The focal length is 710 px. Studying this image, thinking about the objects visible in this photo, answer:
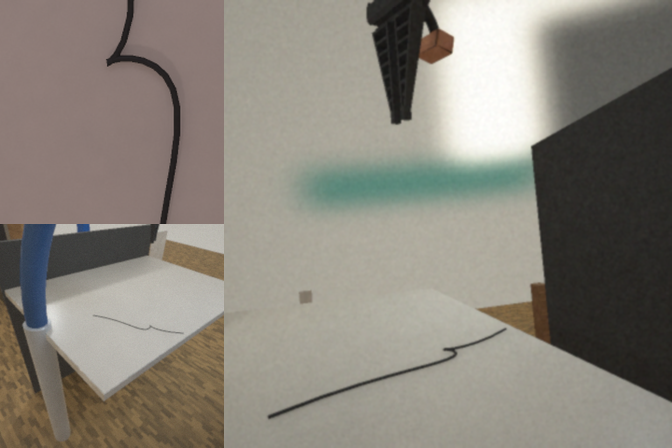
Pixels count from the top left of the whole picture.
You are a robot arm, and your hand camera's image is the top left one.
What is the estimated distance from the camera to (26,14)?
0.362 meters

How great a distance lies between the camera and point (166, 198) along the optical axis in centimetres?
37.1

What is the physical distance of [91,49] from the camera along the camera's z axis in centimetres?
36.5

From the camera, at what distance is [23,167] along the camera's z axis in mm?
373
